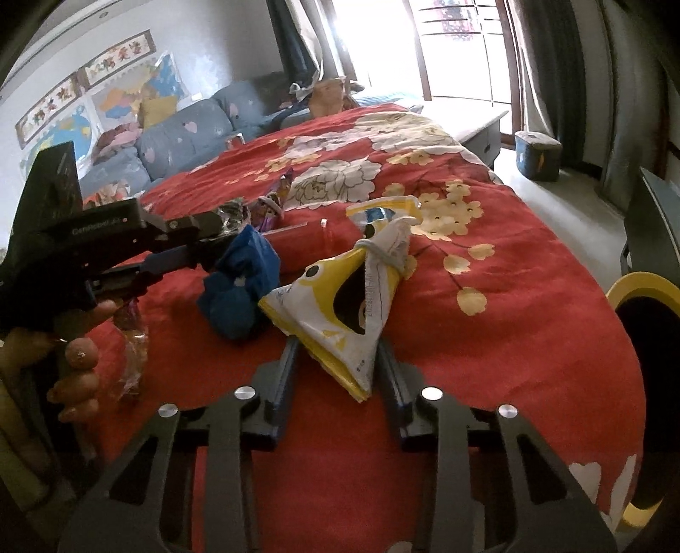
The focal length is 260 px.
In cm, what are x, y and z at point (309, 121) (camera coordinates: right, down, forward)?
(-7.5, -40.8, 58.7)

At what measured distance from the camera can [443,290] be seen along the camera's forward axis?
13.0cm

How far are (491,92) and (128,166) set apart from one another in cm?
315.0

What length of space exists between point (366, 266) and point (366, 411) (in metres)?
0.07

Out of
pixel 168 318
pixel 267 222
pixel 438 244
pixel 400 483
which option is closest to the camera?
pixel 400 483

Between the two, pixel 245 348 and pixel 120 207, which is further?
pixel 245 348

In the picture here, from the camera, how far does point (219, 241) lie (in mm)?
162

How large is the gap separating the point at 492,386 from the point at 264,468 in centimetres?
10.2

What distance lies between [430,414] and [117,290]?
21.9cm

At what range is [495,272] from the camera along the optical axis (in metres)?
0.13

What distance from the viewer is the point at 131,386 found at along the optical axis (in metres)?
0.13

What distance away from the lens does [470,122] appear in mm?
841

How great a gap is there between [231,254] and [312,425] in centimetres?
10.7

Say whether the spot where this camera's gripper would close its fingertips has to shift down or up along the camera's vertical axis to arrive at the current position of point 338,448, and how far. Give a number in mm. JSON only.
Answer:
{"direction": "down", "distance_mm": 31}

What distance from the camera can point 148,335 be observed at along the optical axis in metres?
0.17

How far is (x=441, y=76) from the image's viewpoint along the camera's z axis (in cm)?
161.4

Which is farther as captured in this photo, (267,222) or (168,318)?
(267,222)

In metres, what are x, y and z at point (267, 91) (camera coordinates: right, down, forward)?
(-0.775, -2.064, 2.251)

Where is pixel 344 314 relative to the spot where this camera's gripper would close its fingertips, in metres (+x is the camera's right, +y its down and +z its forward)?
(0.002, -0.020, -0.010)

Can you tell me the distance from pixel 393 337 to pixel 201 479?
0.385 feet

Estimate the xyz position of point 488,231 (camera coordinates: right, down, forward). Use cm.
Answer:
(10.2, -3.3, 15.4)

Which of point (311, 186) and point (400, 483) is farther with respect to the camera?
point (311, 186)

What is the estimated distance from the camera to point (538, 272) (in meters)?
0.12

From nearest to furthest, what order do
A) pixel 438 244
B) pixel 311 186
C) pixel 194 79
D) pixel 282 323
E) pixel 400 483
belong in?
pixel 400 483, pixel 282 323, pixel 438 244, pixel 311 186, pixel 194 79

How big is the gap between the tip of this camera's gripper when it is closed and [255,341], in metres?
0.05

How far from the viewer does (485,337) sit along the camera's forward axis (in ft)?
0.34

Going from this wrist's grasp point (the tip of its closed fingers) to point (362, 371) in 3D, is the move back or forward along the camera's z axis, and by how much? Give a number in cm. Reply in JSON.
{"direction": "back", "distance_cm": 2.3}
